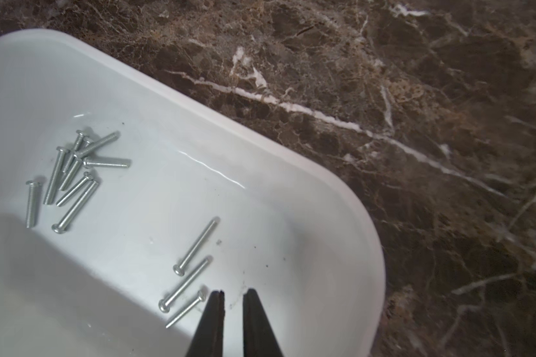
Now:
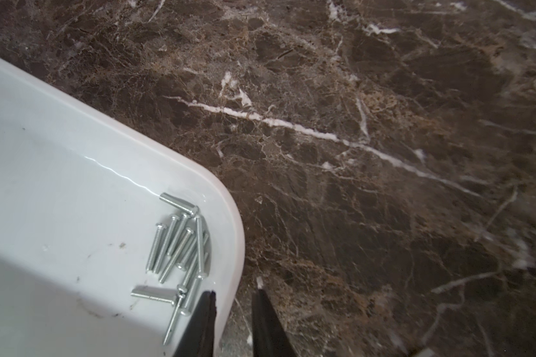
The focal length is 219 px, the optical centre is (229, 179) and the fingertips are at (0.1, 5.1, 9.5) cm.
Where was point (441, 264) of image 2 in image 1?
[463, 265]
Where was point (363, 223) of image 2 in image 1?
[385, 220]
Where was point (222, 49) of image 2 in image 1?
[233, 20]
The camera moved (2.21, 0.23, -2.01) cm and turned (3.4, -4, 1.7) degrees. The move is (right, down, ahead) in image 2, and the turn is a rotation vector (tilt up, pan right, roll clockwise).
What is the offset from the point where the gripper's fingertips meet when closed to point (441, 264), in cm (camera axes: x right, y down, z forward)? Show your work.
Same point in image 1: (463, 265)
Lens distortion: small
With the camera's turn undone = (463, 265) rotated by (-3.4, 4, -1.7) degrees = (508, 280)
Disparity in x = 508 - 441 = 67 px
Pixels from centre = 508 - 229 = 279 px
Depth = (focal length · move right - pixels from centre · move ahead) / disparity = (219 · 2.21 - 279 · (-2.01)) / 67 = (483.99 - (-560.79)) / 67 = 1044.78 / 67 = 15.6 cm
Right of the camera ≈ 15.2 cm
Down from the camera ≈ 5.6 cm
Offset = (right, down, depth) - fingertips = (15.2, 5.6, 15.6) - (0.1, 5.1, 9.5) = (15.1, 0.5, 6.1) cm
Between the fingers? no
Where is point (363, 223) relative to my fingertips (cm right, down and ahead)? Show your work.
Same point in image 1: (385, 220)
Lens distortion: small
With the camera's turn undone = (385, 220) rotated by (-3.4, 4, -1.7) degrees = (413, 231)
Disparity in x = 413 - 363 = 50 px
Pixels from centre = 413 - 229 = 184 px
Depth = (focal length · move right - pixels from centre · move ahead) / disparity = (219 · 2.21 - 184 · (-2.01)) / 50 = (483.99 - (-369.84)) / 50 = 853.83 / 50 = 17.1 cm
Right of the camera ≈ 10.5 cm
Down from the camera ≈ 3.2 cm
Offset = (right, down, depth) - fingertips = (10.5, 3.2, 17.1) - (0.1, 5.1, 9.5) = (10.4, -1.9, 7.6) cm
Between the fingers? no
